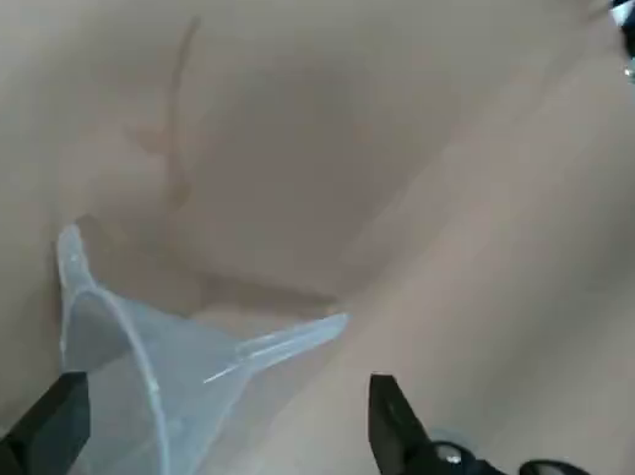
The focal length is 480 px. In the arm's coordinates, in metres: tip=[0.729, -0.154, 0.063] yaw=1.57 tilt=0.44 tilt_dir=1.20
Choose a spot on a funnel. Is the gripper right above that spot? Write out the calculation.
Funnel: pixel (158, 369)
Going straight down, the gripper lands at: (182, 304)
Error right in the picture ≈ -0.013 m
Error up in the picture ≈ -0.030 m
Picture right, in the arm's axes = (cos(yaw), sin(yaw)) = (cos(1.57), sin(1.57)) = (0.001, 1.000)
Picture up, in the arm's axes = (-sin(yaw), cos(yaw)) = (-1.000, 0.001)
Move = error right · picture right + error up · picture up = -0.013 · (0.001, 1.000) + (-0.030) · (-1.000, 0.001) = (0.030, -0.013) m
New position = tip + move = (0.729, -0.154) + (0.030, -0.013) = (0.759, -0.167) m
Distance to move = √(0.030² + (-0.013)²) = 0.033 m
Lined up (within 0.02 m)? 0.033 ≥ 0.02, so no
